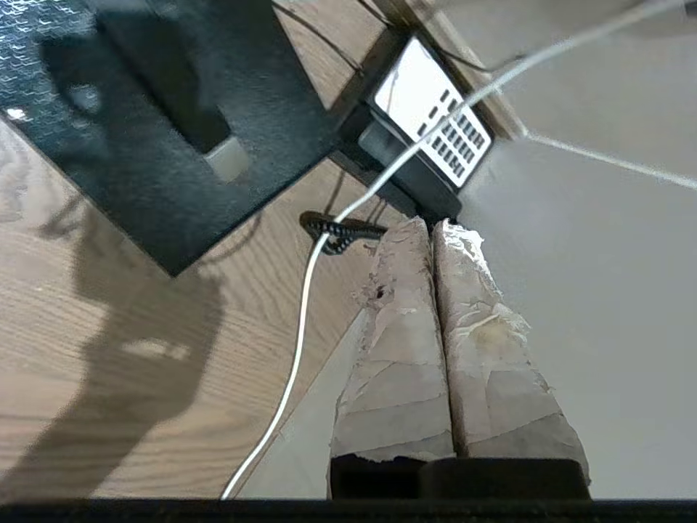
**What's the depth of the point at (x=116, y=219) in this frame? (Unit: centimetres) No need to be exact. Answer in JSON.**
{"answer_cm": 47}

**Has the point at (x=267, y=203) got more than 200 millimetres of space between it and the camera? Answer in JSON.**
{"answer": true}

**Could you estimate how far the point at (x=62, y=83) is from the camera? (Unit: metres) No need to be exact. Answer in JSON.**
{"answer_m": 0.39}

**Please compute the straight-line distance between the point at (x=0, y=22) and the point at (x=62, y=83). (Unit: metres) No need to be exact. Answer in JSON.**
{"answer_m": 0.05}

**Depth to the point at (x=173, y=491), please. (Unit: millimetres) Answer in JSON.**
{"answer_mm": 633}

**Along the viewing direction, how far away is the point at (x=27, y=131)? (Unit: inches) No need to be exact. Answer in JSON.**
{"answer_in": 16}

